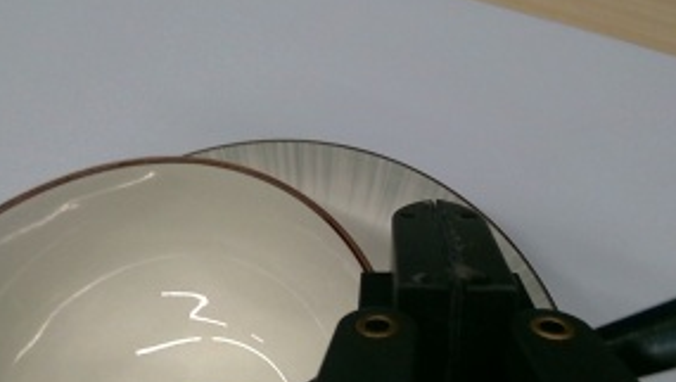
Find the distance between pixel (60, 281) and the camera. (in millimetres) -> Close to 134 mm.
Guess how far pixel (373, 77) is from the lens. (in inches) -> It's about 9.6 in away.
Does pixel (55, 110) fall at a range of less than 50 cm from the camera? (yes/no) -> yes
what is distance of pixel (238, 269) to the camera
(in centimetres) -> I'd estimate 14.1 cm.
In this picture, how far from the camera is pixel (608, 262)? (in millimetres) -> The camera is 188 mm from pixel (608, 262).
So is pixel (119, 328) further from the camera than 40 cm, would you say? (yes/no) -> no
